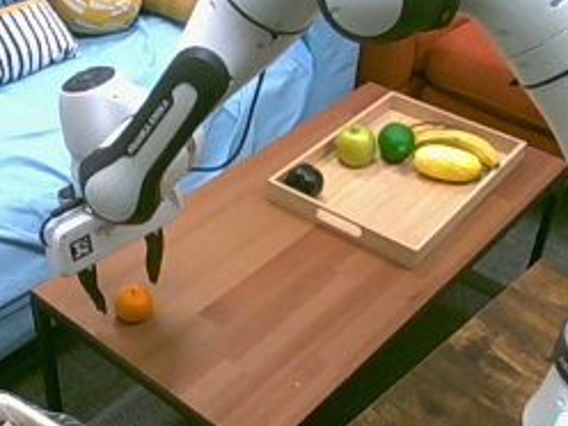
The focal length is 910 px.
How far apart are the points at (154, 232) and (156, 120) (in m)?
0.331
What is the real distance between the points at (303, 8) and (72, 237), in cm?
44.6
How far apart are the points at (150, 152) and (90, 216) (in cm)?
22.2
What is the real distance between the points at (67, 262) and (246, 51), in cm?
40.8
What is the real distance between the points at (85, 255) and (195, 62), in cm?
37.5
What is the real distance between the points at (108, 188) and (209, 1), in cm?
23.5
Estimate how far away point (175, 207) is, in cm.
124.6
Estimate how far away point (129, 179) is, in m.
0.989
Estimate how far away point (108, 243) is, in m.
1.196
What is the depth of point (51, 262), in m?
1.170
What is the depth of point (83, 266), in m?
1.186
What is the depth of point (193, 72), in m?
0.913
